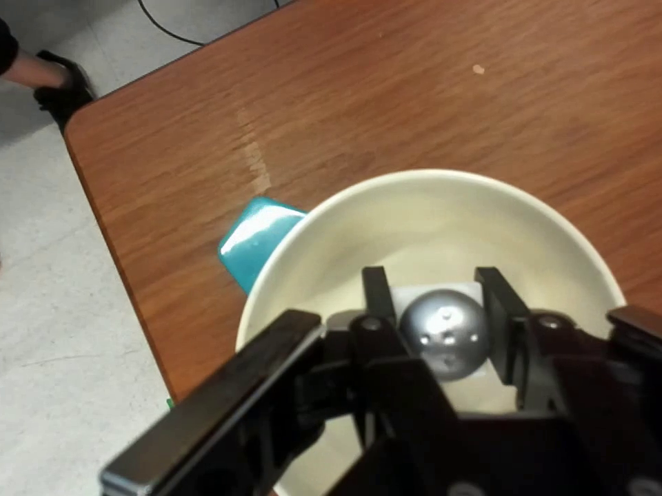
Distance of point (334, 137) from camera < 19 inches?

Yes.

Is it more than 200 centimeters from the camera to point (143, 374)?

No.

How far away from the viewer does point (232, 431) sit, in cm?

8.6 centimeters.

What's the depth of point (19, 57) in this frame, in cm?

92.9 centimeters.

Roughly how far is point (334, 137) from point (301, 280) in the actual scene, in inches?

3.4 inches.

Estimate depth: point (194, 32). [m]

1.025 meters.

